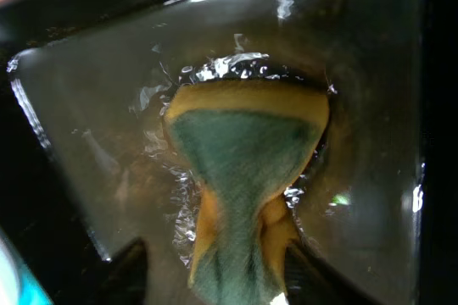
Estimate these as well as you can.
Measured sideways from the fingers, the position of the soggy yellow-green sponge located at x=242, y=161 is 0.01 metres to the right.
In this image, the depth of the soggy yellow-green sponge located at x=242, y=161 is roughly 0.09 metres.
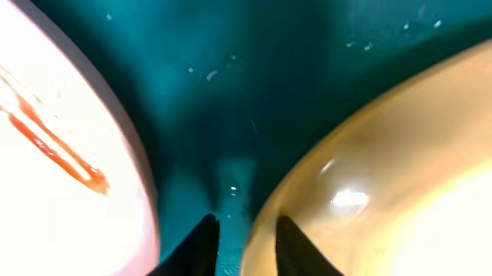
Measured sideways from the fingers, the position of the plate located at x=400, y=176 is 0.05 metres to the right.
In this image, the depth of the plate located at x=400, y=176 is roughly 0.08 metres.
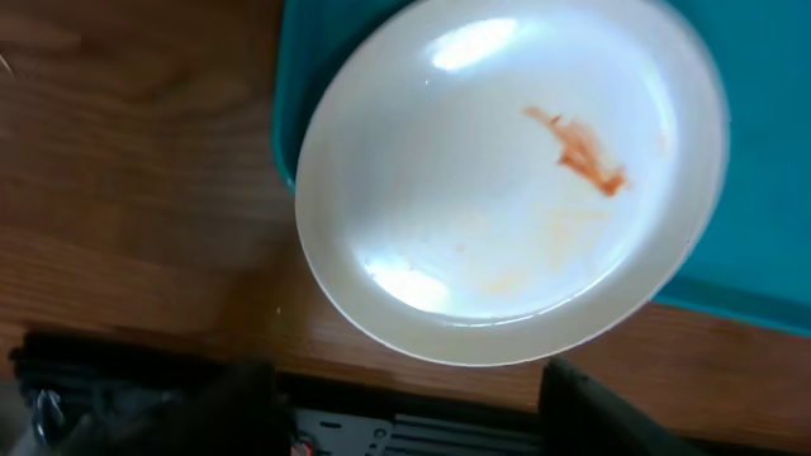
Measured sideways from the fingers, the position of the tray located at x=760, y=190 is 0.18 metres to the right.
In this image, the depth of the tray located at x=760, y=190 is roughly 0.21 metres.
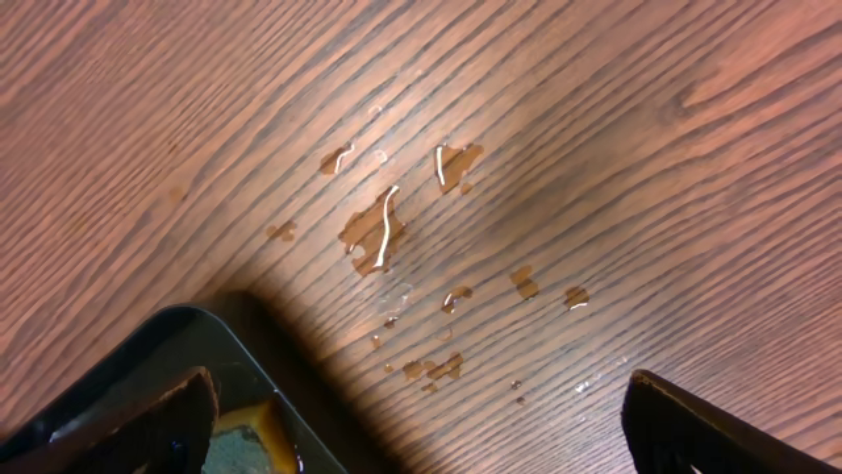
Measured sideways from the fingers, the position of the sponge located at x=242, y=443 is 0.09 metres to the left.
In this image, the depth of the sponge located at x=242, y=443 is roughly 0.21 metres.
